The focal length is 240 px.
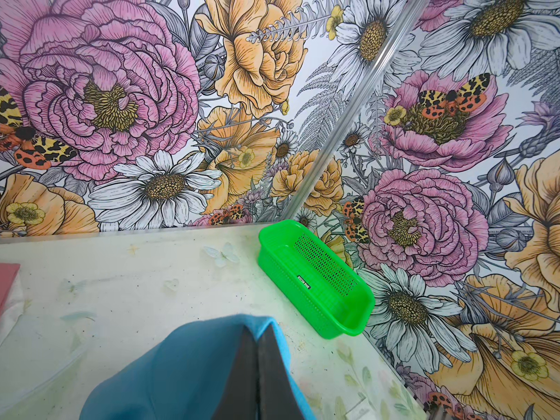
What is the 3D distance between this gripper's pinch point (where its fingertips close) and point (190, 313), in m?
0.507

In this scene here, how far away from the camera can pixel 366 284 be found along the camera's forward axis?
0.858 m

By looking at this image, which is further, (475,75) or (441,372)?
(441,372)

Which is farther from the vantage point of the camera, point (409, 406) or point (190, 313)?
point (409, 406)

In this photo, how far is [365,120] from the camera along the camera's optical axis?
850mm

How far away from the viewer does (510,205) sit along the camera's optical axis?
0.622 m

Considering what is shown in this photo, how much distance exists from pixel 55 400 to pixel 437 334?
34.39 inches

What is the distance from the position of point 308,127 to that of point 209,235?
0.476 m

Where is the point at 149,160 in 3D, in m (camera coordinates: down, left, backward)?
(-0.114, 0.322, -0.547)

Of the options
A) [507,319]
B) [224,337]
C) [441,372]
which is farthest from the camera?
[441,372]

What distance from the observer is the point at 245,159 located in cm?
73.2

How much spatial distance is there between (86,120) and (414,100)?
859mm

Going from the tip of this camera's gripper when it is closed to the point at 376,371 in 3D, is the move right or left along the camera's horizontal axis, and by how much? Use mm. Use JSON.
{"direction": "right", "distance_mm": 269}

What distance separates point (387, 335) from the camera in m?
0.814

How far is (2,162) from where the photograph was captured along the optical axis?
15.06 inches

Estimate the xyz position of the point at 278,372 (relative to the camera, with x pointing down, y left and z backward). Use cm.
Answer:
(4.4, 0.1, -7.0)

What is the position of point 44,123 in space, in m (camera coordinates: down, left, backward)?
(-0.148, 0.429, -0.388)

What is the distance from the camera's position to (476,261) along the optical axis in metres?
0.666

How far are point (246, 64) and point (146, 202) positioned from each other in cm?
42.2

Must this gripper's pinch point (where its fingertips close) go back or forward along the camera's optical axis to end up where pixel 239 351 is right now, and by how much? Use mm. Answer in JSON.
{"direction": "back", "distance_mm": 19}

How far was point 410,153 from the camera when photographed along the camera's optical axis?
760mm

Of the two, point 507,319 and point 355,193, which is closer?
point 507,319

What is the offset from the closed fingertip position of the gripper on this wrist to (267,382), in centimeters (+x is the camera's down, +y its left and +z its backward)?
(-0.3, -0.5, 3.0)

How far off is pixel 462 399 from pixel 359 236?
1.552 ft

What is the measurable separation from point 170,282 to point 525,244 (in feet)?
2.773

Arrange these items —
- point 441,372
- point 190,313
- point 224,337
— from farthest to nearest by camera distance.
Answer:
point 441,372, point 190,313, point 224,337

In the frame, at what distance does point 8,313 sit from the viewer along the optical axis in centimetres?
34.7
